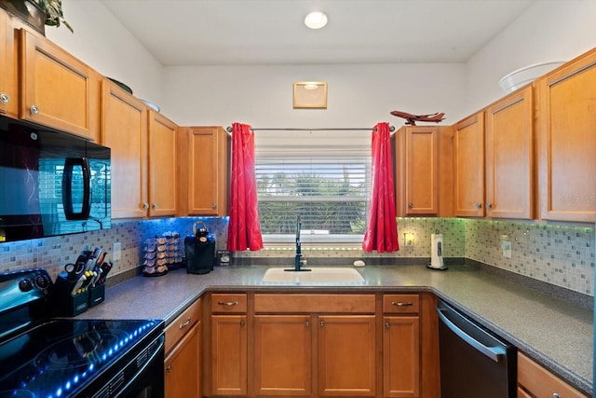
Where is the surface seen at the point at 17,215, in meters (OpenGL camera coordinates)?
(-0.93, -0.06, -0.90)

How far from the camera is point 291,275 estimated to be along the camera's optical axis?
2320 millimetres

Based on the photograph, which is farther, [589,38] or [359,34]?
[359,34]

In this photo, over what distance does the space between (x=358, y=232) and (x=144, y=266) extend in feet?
6.05

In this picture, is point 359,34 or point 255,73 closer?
point 359,34

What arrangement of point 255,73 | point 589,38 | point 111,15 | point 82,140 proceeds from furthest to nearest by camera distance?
point 255,73
point 111,15
point 589,38
point 82,140

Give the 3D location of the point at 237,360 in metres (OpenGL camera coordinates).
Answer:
(-0.42, -1.12, -1.88)

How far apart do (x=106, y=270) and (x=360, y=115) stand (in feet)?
7.45

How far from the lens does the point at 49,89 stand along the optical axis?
108 centimetres

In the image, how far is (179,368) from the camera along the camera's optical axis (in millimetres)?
1548

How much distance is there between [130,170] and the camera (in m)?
1.59

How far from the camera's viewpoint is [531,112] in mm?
1410

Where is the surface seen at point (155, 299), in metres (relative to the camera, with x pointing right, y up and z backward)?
(-0.83, -0.59, -1.58)

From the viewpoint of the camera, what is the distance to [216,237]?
2.50 meters

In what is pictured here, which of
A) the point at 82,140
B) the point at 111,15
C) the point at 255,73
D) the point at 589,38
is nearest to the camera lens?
the point at 82,140

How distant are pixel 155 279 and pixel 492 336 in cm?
211

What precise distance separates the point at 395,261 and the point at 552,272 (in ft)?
3.51

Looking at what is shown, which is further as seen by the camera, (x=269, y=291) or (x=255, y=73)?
(x=255, y=73)

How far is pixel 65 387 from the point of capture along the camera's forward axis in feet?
2.72

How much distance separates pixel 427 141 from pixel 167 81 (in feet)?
7.86

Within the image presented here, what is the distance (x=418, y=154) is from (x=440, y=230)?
0.78 metres

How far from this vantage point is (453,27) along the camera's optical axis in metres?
2.01

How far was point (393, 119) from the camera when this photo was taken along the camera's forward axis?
251 cm
